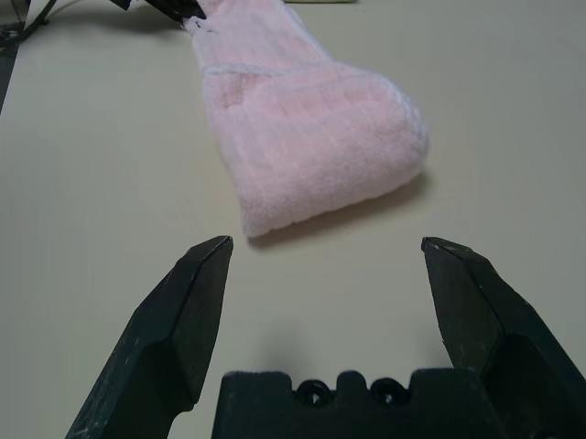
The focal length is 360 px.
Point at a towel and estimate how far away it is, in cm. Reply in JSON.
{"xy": [320, 136], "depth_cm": 20.7}
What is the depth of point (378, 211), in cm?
22.3
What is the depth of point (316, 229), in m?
0.213
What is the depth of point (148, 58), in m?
0.342
